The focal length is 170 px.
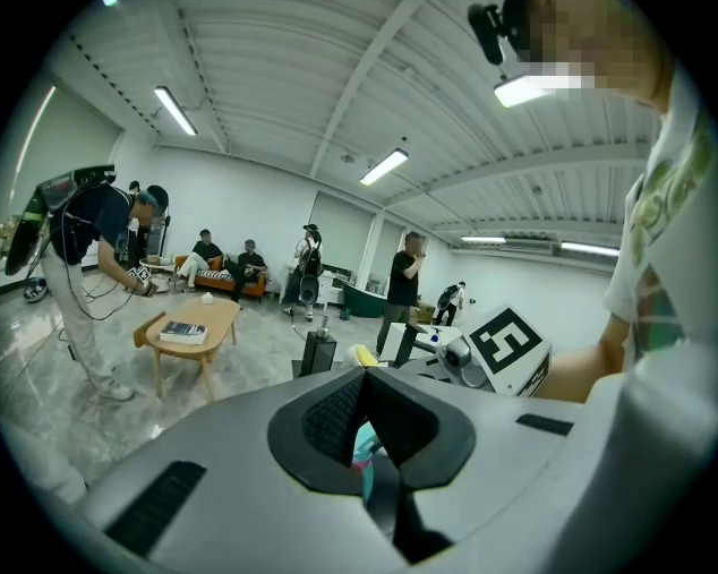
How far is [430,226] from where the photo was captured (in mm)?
4250

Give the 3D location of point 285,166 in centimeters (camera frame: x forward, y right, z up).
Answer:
(281.4, -144.5, 236.8)

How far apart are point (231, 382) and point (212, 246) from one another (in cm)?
262.6

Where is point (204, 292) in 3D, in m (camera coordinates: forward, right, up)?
(2.215, -2.493, -0.096)

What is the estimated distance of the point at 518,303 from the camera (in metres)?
3.217

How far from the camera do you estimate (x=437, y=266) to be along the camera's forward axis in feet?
15.224

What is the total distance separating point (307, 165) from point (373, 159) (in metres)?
1.460

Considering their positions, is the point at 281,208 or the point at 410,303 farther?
the point at 281,208

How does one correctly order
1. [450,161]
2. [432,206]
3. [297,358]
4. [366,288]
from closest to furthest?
[297,358], [450,161], [432,206], [366,288]

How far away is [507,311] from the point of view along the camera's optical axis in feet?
0.446

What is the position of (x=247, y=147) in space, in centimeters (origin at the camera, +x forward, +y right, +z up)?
(239.8, -216.0, 268.6)

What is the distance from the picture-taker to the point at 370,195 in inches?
141.13

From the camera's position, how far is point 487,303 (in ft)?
12.754

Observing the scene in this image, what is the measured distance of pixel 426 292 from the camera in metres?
4.653

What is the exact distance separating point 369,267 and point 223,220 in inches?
132.89

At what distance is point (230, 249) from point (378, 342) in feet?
10.581

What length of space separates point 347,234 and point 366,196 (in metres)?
0.982

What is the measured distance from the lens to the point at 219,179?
247.1cm

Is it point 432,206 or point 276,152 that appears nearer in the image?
point 276,152

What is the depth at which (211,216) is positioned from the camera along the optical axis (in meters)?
2.570

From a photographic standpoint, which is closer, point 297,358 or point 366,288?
point 297,358

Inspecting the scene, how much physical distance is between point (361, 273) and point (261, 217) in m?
2.559

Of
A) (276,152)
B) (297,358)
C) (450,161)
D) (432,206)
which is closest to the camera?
(297,358)
